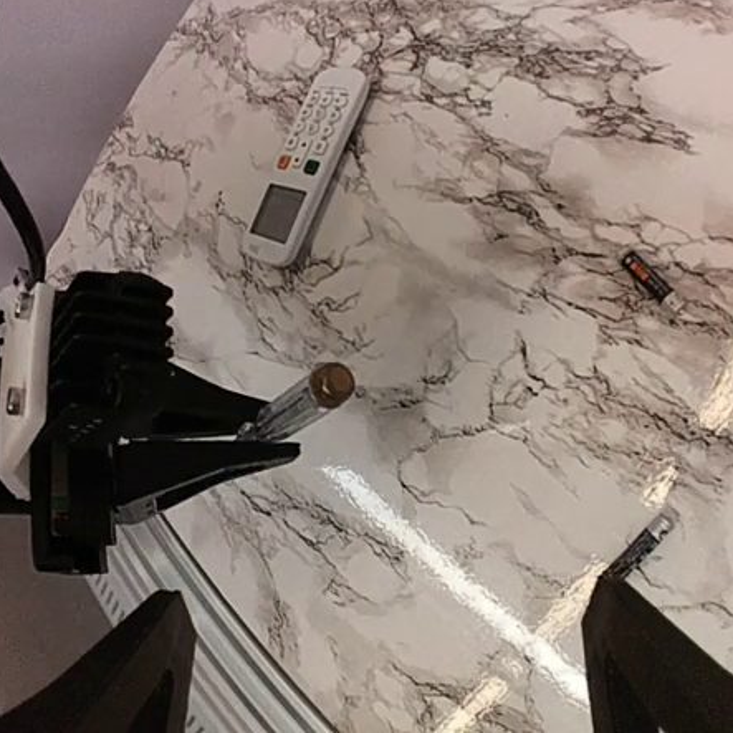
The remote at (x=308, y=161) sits 36 cm from the camera.
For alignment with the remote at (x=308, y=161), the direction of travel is left.
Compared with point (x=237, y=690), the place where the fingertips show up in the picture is higher.
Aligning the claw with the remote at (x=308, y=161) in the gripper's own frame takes 5 cm to the left and 3 cm up.
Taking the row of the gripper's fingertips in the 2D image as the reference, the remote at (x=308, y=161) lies above it.
